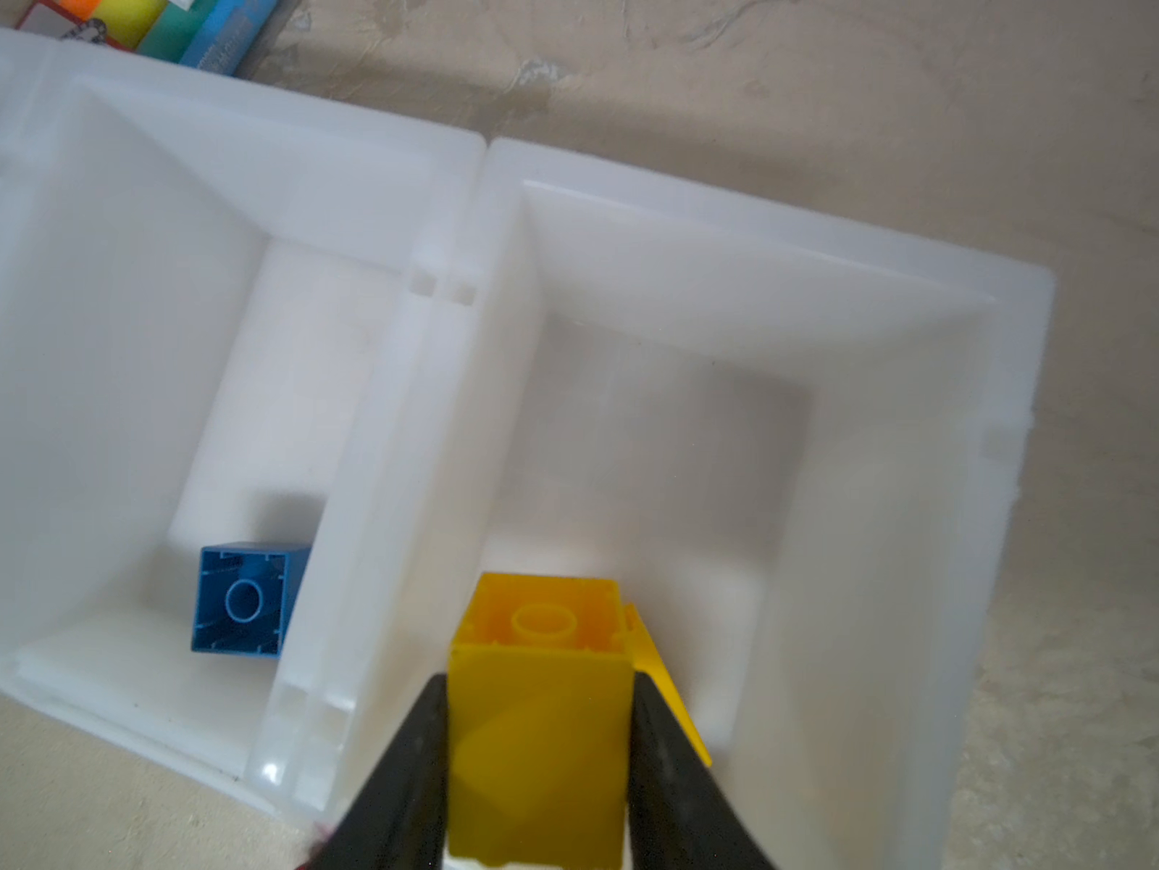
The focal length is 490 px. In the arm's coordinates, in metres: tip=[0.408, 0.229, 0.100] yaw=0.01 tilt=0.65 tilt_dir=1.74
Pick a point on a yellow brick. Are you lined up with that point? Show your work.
Yellow brick: at (541, 672)
Spot straight below the gripper: (535, 709)
Offset right in the picture ≈ 0.003 m
Offset up in the picture ≈ 0.011 m
Picture right, in the arm's axes = (cos(yaw), sin(yaw)) = (cos(0.01), sin(0.01)) = (1.000, 0.010)
Picture up, in the arm's axes = (-sin(yaw), cos(yaw)) = (-0.010, 1.000)
Move = offset right × picture right + offset up × picture up = 0.003 × (1.000, 0.010) + 0.011 × (-0.010, 1.000) = (0.003, 0.011) m
New position = tip + move = (0.408, 0.229) + (0.003, 0.011) = (0.411, 0.240) m
Distance to move = √(0.003² + 0.011²) = 0.011 m
Lined up (within 0.02 m)? 0.011 < 0.02, so yes
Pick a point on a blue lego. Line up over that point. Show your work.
Blue lego: at (251, 575)
Spot straight below the gripper: (535, 709)
Offset right in the picture ≈ -0.103 m
Offset up in the picture ≈ 0.017 m
Picture right, in the arm's axes = (cos(yaw), sin(yaw)) = (cos(0.01), sin(0.01)) = (1.000, 0.010)
Picture up, in the arm's axes = (-sin(yaw), cos(yaw)) = (-0.010, 1.000)
Move = offset right × picture right + offset up × picture up = -0.103 × (1.000, 0.010) + 0.017 × (-0.010, 1.000) = (-0.103, 0.016) m
New position = tip + move = (0.408, 0.229) + (-0.103, 0.016) = (0.305, 0.245) m
Distance to move = √((-0.103)² + 0.016²) = 0.104 m
Lined up before the move (within 0.02 m)? 0.104 ≥ 0.02, so no
